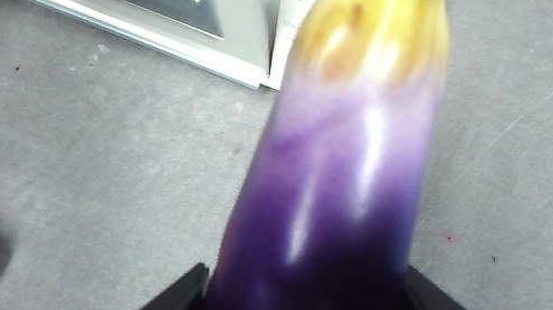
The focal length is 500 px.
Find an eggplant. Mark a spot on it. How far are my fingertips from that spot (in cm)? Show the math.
Where the fingertips would meet: pixel (299, 276), depth ≈ 12.3 cm
Eggplant: pixel (305, 288), depth ≈ 8.5 cm
Forward = object depth - fingertip depth = 8.5 - 12.3 = -3.8 cm
Right of the fingertips ≈ 0.1 cm
Down from the fingertips ≈ -0.7 cm
Straight-line distance = √(forward² + right² + down²) = √((-3.8)² + 0.1² + (-0.7)²) = 3.9 cm
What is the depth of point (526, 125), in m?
0.45
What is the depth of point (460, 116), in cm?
44.6
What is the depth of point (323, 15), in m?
0.10
